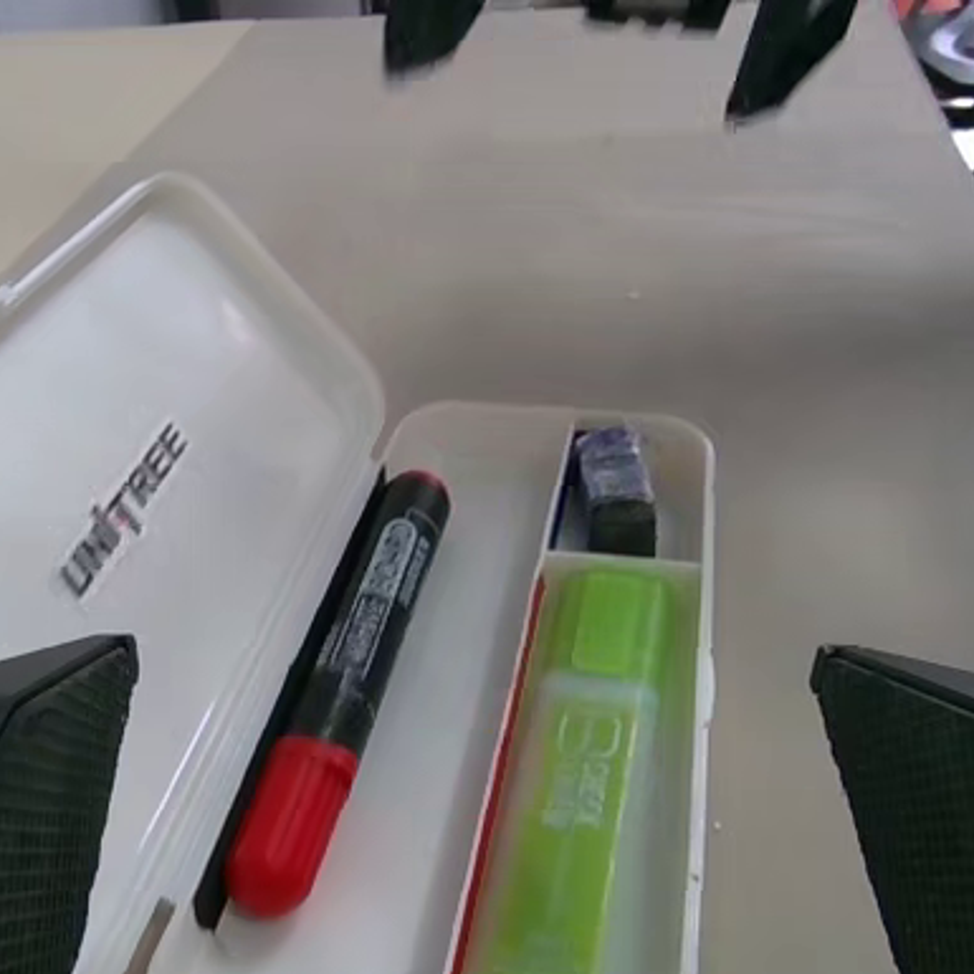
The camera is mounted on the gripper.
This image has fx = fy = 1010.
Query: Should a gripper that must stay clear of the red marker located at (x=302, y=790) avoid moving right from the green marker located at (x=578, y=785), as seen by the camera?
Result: no
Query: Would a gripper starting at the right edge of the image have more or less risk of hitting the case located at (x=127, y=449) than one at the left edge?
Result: less
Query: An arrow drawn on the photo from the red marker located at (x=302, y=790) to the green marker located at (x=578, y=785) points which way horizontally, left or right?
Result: right
